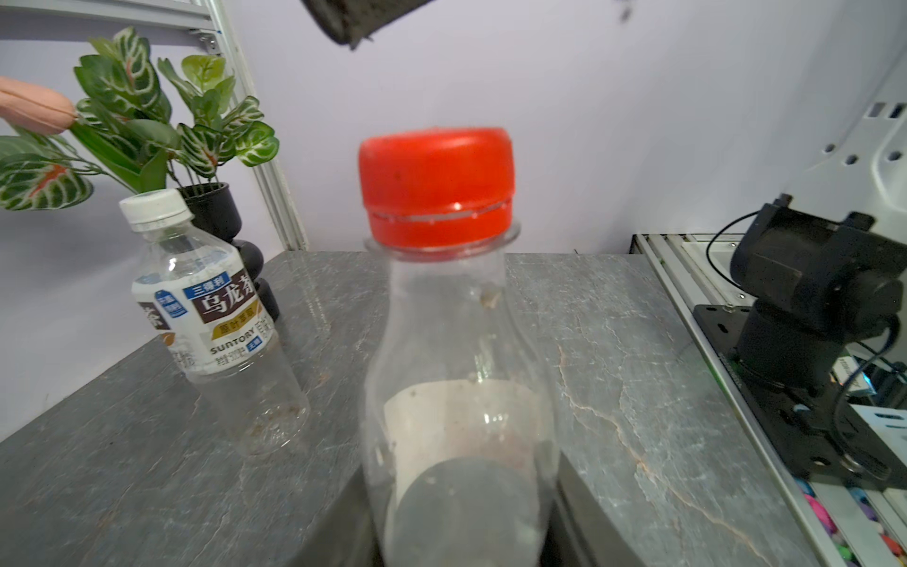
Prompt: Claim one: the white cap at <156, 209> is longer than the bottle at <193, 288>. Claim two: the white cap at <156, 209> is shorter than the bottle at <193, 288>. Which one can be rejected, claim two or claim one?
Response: Claim one.

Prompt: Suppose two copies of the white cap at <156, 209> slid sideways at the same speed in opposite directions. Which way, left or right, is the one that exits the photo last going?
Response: Right.

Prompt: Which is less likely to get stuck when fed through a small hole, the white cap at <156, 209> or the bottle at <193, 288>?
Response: The white cap.

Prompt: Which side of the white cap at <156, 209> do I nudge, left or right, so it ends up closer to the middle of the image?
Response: Left.

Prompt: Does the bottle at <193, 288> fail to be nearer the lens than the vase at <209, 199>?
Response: No.

